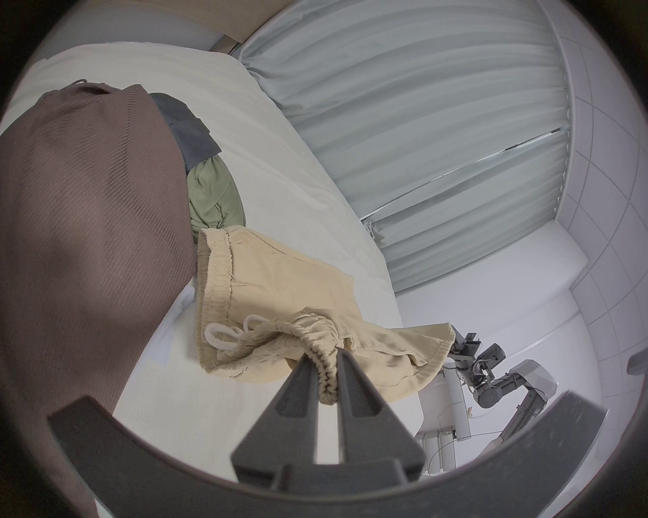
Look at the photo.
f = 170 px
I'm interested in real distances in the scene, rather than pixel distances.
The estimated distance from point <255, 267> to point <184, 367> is 13.9 cm.
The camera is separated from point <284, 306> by 24.1 cm.
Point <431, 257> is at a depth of 172.4 cm.
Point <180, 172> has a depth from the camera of 15.2 cm.
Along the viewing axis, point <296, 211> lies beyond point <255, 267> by 24.2 cm.
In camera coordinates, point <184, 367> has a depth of 12.4 cm.
